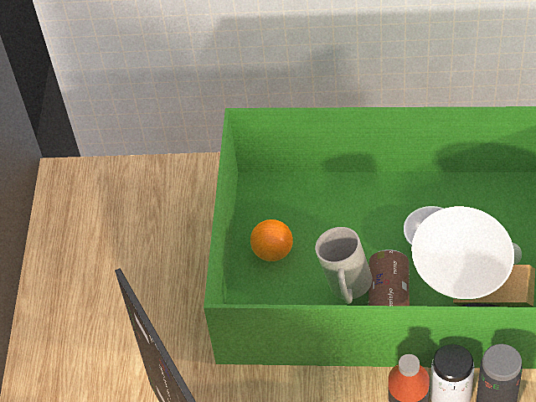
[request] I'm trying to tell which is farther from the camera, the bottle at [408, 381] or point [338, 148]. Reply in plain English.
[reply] I think point [338, 148].
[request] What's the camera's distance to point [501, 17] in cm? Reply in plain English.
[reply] Its depth is about 236 cm.
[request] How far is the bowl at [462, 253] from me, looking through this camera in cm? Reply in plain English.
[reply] Around 197 cm.
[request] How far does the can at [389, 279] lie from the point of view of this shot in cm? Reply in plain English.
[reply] Roughly 200 cm.
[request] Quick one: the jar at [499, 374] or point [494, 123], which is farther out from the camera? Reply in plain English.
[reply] Point [494, 123] is the more distant one.
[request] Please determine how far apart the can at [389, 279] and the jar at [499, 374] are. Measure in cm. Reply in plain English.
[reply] Looks like 28 cm.
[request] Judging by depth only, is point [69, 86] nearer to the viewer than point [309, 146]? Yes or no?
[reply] No.
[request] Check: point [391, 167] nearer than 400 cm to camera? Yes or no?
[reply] Yes.
